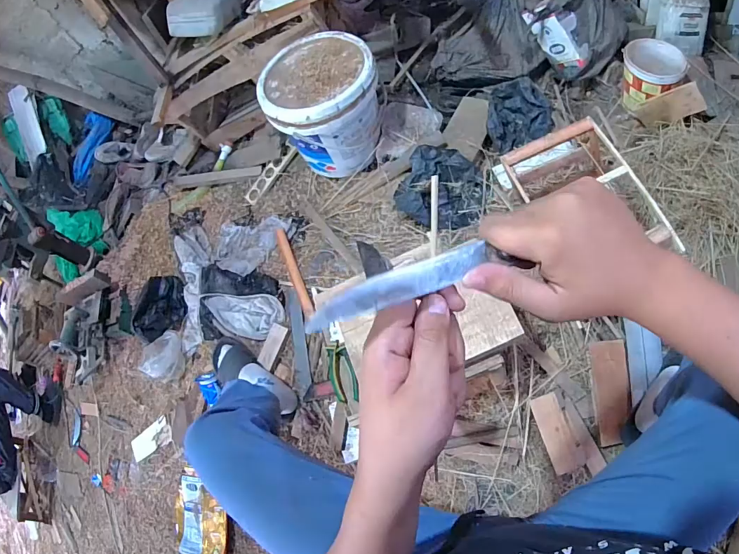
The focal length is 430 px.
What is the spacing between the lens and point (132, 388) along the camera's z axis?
128.7 centimetres

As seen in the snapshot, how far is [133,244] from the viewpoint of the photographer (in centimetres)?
136.3

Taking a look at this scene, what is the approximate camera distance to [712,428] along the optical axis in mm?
285

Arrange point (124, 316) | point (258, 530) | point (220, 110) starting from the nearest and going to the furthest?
point (258, 530)
point (124, 316)
point (220, 110)

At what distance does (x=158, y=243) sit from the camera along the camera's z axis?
1.349 metres

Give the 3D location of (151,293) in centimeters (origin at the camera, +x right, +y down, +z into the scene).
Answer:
(-68.7, 4.7, 122.3)

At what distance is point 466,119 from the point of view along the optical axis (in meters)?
1.130

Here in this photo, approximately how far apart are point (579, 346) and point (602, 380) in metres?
0.094

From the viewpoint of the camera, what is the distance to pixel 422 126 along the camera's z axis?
115.7 centimetres

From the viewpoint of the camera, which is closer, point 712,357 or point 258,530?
point 712,357

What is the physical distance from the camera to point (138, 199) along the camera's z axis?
1.538 m

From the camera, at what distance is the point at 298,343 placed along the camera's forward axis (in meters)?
1.132

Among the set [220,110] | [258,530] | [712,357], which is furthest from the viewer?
[220,110]

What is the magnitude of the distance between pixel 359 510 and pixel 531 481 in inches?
26.67

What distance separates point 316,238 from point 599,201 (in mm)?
998

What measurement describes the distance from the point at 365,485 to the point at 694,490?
30.5 centimetres

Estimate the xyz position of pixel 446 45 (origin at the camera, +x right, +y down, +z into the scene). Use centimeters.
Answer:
(21.3, -74.0, 121.7)

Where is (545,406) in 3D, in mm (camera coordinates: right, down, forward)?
(352, 269, 802)

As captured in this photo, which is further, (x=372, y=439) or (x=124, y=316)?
(x=124, y=316)

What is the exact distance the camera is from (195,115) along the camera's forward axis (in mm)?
1401

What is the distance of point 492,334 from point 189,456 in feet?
1.680

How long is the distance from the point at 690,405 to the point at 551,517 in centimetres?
24.9

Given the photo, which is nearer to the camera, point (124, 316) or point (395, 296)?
point (395, 296)
